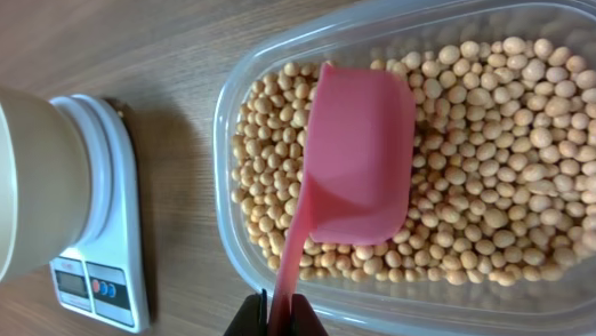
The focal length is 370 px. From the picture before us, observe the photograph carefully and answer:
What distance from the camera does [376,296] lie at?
14.7 cm

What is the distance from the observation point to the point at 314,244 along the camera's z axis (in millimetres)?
165

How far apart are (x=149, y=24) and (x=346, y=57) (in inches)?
9.00

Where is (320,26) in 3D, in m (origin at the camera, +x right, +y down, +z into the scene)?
(0.009, -0.055, 0.147)

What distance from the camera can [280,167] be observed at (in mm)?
169

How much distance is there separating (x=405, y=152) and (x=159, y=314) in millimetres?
278

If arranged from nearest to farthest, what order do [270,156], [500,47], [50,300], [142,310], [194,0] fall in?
[500,47], [270,156], [194,0], [142,310], [50,300]

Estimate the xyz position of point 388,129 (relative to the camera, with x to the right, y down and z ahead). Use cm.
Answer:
(3.2, -1.3, 13.3)

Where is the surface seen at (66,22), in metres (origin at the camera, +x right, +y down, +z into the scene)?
(-0.253, -0.159, 0.391)

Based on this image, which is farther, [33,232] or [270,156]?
[33,232]

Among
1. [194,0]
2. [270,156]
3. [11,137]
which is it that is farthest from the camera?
[194,0]

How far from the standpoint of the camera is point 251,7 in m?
0.25

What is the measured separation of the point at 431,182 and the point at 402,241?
0.03 m

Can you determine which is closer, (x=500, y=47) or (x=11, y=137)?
(x=500, y=47)

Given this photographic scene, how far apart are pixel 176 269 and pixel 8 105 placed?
174 millimetres

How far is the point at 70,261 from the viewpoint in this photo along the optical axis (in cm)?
36.1

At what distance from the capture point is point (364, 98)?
13.3cm

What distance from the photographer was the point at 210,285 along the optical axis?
0.28 metres

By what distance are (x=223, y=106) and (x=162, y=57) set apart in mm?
168

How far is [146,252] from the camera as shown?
32.5cm

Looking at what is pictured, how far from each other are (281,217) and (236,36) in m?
0.15

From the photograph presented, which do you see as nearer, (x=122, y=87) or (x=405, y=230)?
(x=405, y=230)

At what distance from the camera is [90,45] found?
36.5 cm
